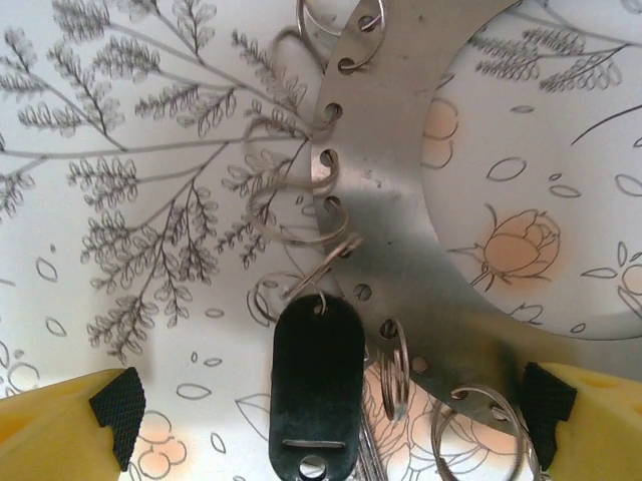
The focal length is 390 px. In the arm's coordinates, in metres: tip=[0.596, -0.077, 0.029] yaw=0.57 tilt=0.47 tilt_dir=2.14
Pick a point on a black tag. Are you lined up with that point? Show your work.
Black tag: pixel (317, 386)
Going straight down, the gripper lands at: (331, 382)
Offset right in the image ≈ -0.004 m
Offset up in the image ≈ -0.001 m
Image right, in the arm's axes = (cos(yaw), sin(yaw)) = (cos(0.57), sin(0.57)) = (0.842, 0.540)
Image up, in the arm's axes = (-sin(yaw), cos(yaw)) = (-0.540, 0.842)
Move = offset right × image right + offset up × image up = -0.004 × (0.842, 0.540) + (-0.001) × (-0.540, 0.842) = (-0.003, -0.003) m
Target = tip + move = (0.596, -0.077) + (-0.003, -0.003) = (0.593, -0.080) m
Length of the move = √((-0.003)² + (-0.003)²) = 0.004 m
Lined up (within 0.02 m)? 0.004 < 0.02, so yes
